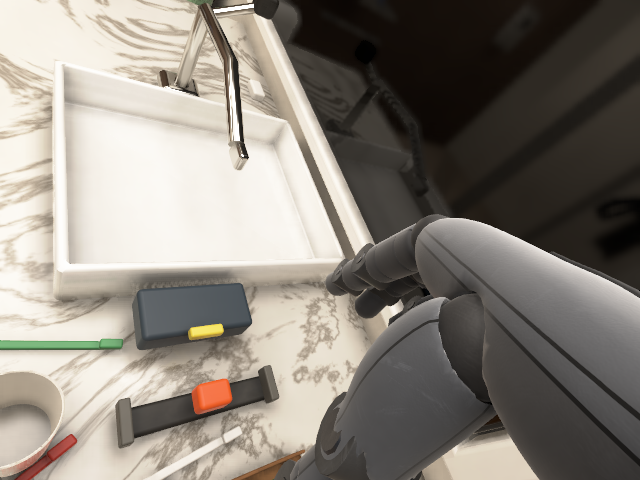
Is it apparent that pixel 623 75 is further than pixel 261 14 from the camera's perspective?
No

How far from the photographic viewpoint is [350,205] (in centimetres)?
79.2

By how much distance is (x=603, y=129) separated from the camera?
45.1 centimetres

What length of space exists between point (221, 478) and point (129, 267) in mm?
334

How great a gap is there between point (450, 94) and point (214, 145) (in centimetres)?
56.1

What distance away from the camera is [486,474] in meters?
0.535

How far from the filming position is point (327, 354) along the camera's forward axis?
2.419ft

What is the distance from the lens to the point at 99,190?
66.0 centimetres

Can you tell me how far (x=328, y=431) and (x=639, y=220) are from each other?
19.63 inches

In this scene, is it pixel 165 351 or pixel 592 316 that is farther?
pixel 165 351

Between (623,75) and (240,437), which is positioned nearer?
(623,75)

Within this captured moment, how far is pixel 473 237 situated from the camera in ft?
0.331

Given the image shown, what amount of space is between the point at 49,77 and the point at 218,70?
46.8 centimetres

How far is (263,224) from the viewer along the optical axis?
83.6cm

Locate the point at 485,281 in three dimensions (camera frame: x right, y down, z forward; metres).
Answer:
(0.038, 0.010, 0.083)

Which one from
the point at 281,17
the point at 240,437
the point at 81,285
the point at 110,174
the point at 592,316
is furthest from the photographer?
the point at 281,17

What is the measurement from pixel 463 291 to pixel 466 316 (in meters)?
0.011

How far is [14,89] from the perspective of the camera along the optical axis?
0.685 m

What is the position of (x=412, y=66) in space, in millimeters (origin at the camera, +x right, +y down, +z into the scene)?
(176, -330, 683)

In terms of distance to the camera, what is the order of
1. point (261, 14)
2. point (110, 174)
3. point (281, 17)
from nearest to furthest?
point (110, 174), point (261, 14), point (281, 17)

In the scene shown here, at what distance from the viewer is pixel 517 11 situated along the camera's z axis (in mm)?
535

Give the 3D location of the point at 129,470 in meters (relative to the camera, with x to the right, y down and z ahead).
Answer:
(-0.249, 0.301, 0.469)

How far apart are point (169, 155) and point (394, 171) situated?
1.615ft
